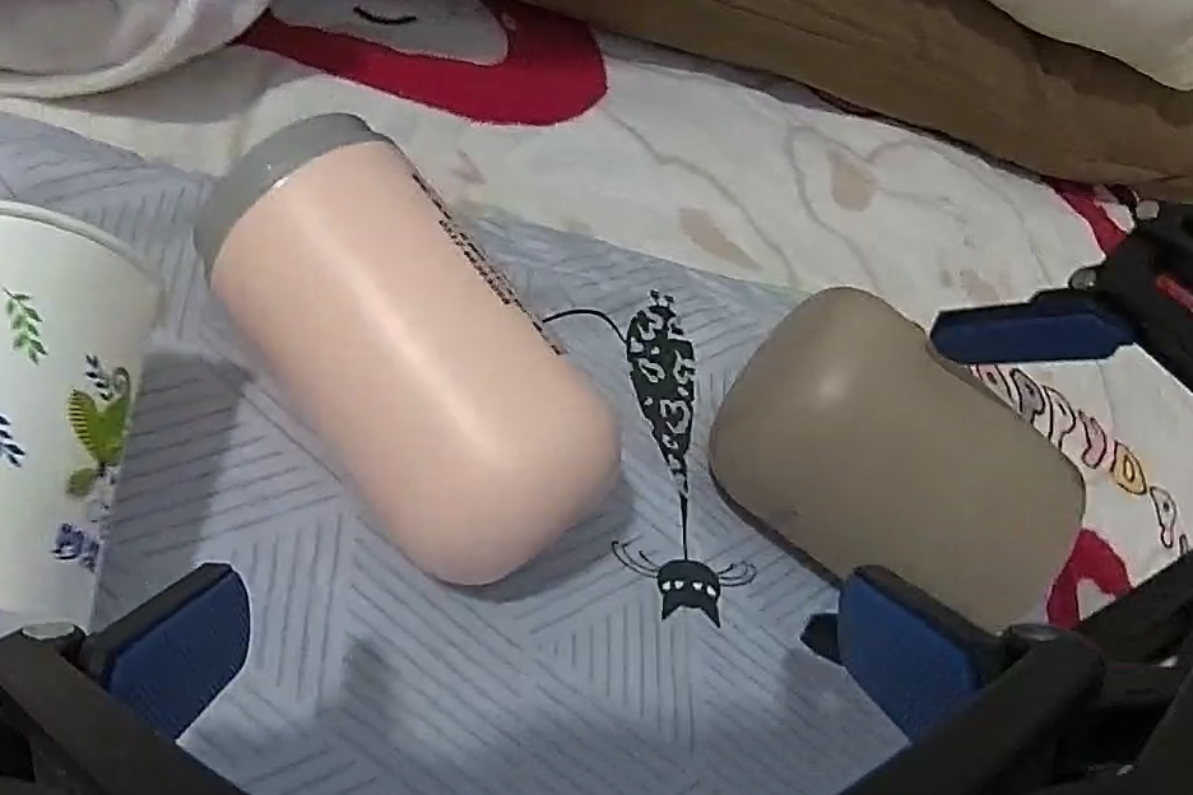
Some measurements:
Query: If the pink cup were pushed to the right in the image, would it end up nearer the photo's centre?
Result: Yes.
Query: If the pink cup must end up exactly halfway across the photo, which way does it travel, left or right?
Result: Right.
